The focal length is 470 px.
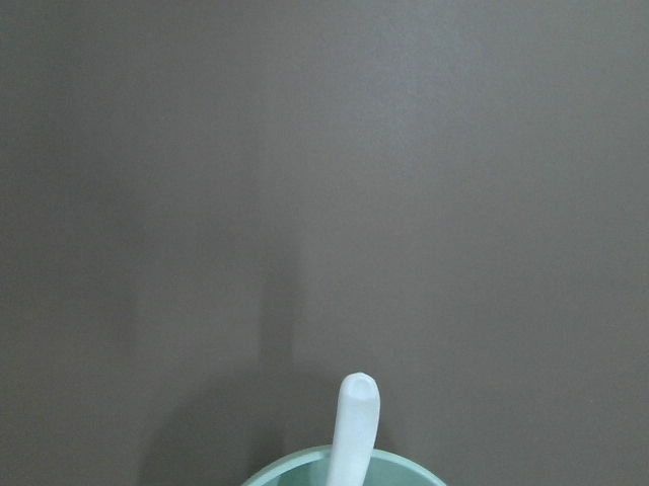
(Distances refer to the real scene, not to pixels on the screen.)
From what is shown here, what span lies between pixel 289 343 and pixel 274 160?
0.10 m

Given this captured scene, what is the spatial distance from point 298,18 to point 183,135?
3.80 inches

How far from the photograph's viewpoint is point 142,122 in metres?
0.25

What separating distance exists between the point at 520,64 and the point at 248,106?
174mm

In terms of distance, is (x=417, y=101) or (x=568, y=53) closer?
(x=417, y=101)

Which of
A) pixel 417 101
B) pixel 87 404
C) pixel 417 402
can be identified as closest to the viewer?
pixel 87 404

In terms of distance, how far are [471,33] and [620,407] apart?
0.805 feet

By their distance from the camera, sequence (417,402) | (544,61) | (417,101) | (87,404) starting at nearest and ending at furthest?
1. (87,404)
2. (417,402)
3. (417,101)
4. (544,61)

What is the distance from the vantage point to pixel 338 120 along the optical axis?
0.27 m

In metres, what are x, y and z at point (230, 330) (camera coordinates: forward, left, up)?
(0.244, 0.049, -0.044)

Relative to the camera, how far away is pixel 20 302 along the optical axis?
227mm

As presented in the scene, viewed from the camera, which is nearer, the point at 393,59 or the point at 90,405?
the point at 90,405

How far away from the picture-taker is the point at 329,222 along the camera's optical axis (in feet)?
0.86

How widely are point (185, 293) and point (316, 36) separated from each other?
0.16m

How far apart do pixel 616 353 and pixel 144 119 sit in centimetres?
30.5

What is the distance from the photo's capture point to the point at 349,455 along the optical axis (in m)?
0.18

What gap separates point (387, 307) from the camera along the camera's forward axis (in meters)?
0.26

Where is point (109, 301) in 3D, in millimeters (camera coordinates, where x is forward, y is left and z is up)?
(235, 108, -28)

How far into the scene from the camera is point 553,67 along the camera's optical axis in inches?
11.88

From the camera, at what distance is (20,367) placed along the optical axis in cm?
22.4

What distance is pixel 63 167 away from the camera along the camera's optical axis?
238 millimetres

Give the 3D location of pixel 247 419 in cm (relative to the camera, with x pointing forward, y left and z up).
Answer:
(24.1, 3.9, -8.9)

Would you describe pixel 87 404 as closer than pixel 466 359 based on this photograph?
Yes
